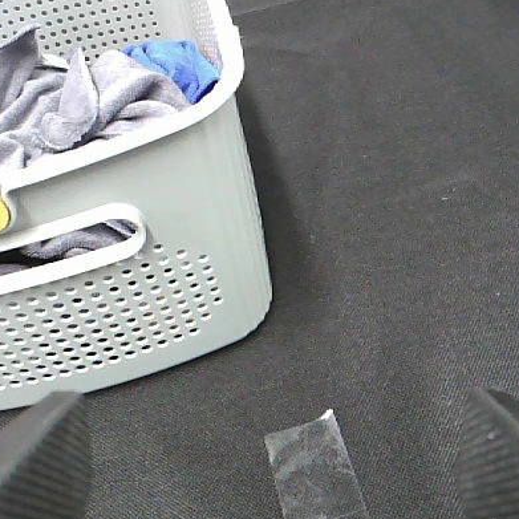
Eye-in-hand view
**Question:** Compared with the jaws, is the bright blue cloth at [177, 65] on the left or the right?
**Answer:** left

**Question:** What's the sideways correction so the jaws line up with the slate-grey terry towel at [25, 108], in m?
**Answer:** 0.167 meters left

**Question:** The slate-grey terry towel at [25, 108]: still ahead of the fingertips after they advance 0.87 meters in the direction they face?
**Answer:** no

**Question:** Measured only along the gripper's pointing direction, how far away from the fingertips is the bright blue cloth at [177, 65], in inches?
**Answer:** 16.7 inches

